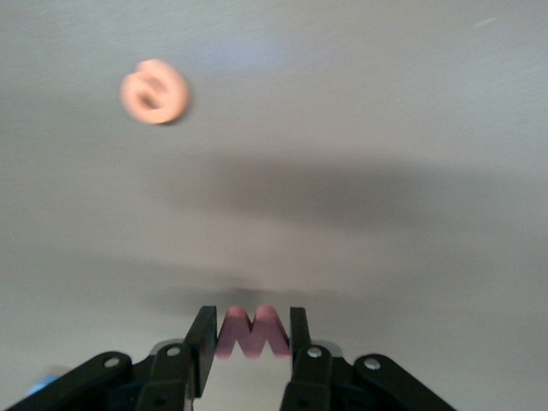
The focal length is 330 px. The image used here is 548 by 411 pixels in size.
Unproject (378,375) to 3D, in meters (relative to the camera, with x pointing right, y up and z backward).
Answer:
(0.032, -0.053, -0.102)

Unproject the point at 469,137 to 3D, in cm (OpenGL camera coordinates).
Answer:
(9.6, 3.5, -16.4)

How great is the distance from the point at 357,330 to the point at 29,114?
20.9 cm

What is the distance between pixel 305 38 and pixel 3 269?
200 mm

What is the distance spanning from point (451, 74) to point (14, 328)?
27.4cm

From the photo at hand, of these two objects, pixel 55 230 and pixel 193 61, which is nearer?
pixel 193 61

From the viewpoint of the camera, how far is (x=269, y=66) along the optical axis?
153 mm

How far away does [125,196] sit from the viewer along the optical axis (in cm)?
17.0

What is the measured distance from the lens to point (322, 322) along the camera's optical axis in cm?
19.5

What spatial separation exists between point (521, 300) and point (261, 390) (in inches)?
6.54

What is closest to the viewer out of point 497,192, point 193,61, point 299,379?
point 299,379

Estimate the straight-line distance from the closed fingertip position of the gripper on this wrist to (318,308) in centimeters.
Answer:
4.5

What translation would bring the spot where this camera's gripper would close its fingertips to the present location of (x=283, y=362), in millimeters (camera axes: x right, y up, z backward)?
(16, -36, -39)

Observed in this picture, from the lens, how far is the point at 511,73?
0.15 meters

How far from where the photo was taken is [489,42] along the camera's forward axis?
0.496 ft

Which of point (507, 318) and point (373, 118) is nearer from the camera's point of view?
point (373, 118)

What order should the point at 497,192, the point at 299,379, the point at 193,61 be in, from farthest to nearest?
the point at 497,192 > the point at 193,61 > the point at 299,379

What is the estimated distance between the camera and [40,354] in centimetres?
19.9

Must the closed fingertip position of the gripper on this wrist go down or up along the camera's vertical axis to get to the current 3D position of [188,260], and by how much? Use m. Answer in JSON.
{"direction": "up", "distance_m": 0.030}

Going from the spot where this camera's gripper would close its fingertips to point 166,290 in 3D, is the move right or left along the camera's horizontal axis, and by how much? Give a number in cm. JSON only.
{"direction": "left", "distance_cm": 5.1}

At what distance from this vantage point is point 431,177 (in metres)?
0.17

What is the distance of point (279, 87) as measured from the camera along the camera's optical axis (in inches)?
6.13

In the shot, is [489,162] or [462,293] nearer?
[489,162]

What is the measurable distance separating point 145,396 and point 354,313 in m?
0.14

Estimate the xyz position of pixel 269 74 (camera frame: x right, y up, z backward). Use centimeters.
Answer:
(-0.3, 6.1, -15.4)

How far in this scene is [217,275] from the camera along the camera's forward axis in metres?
0.18

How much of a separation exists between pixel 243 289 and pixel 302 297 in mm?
34
